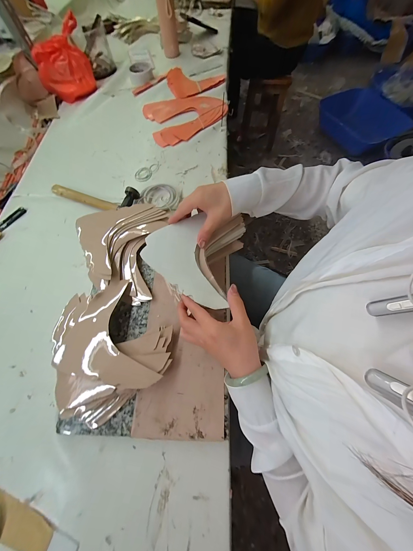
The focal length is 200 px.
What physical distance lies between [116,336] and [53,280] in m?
0.23

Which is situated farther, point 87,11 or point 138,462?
point 87,11

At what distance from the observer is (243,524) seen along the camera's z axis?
80.7 cm

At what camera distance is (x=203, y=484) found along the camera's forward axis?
307mm

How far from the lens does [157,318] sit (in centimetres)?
37.8

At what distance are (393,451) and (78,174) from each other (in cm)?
81.1

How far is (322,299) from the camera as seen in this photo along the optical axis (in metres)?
0.24

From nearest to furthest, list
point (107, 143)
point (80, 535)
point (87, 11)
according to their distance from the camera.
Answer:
point (80, 535) → point (107, 143) → point (87, 11)

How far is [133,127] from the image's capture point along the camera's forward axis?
0.66m

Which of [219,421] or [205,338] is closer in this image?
[205,338]

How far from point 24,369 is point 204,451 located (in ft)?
1.20

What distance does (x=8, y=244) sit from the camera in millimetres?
481

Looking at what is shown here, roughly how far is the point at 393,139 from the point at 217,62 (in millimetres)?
1291

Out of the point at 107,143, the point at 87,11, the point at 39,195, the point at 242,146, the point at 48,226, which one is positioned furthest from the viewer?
the point at 242,146

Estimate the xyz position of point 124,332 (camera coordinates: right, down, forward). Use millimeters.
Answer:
(-155, 107, 372)

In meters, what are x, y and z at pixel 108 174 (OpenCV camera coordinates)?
(-0.292, -0.301, 0.583)

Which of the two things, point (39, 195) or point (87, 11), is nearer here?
point (39, 195)

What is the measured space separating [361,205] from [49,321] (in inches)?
22.83

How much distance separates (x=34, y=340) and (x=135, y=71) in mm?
1010

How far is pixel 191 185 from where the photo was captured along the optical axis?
55.1cm

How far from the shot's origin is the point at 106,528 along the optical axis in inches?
11.34

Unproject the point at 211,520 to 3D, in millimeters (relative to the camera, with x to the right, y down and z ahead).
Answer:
(7, 359, 288)

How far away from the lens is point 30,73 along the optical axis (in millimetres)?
706
